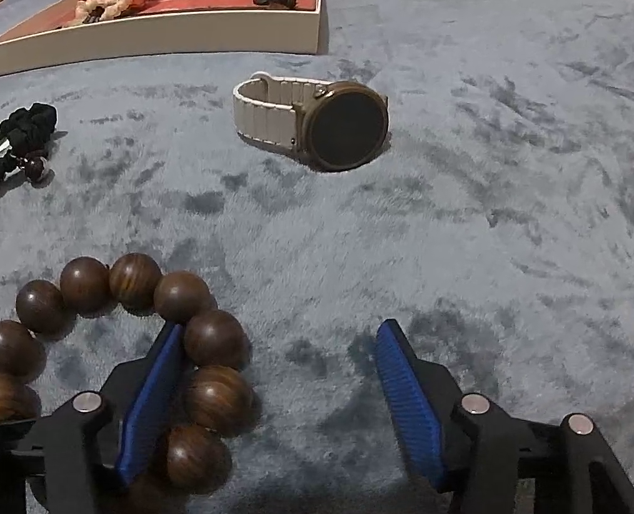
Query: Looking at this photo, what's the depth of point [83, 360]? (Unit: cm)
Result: ~11.0 cm
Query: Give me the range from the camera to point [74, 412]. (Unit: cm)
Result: ~6.5 cm
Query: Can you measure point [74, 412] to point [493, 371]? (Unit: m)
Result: ~0.126 m
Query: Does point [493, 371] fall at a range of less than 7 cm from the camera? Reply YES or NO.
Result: NO
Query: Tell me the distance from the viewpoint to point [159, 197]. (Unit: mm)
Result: ~158 mm
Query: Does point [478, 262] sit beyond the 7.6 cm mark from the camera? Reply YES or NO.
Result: YES
